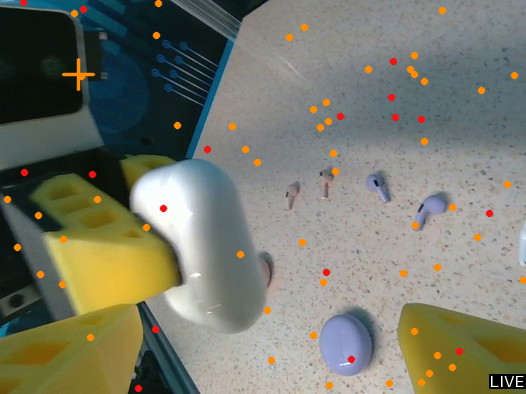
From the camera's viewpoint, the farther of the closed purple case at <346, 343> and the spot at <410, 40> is the spot at <410, 40>.
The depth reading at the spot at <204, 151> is 0.703 m.
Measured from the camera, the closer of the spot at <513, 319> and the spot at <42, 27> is the spot at <42, 27>.
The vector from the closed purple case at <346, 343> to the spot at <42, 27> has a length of 0.280 m.
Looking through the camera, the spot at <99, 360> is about 0.073 m away.
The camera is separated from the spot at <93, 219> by 0.107 m.
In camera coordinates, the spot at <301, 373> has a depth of 0.317 m.
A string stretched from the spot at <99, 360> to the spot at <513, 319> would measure 0.237 m.
